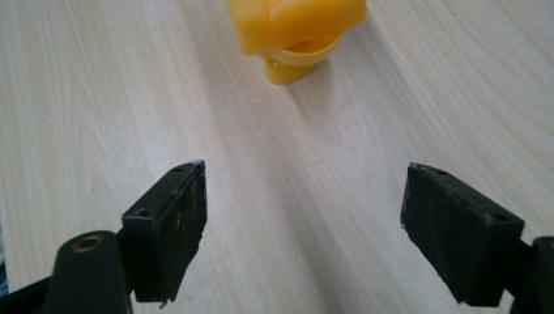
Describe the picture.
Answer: Two black gripper fingers are open above a light wood-grain surface, with a yellow-orange block-like object on a small round yellow piece near the top.
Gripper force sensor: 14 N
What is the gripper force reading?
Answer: The gripper force reading is 14 N.
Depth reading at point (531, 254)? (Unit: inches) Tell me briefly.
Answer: The photo places point (531, 254) at a depth of 2.4 inches.
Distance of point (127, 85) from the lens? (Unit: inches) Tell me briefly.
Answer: In camera coordinates, point (127, 85) has a depth of 8.7 inches.
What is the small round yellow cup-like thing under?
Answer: A yellow-orange block-like object.
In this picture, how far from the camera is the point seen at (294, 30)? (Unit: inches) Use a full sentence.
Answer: From the look of it, the point seen at (294, 30) is 5.6 inches from the camera.
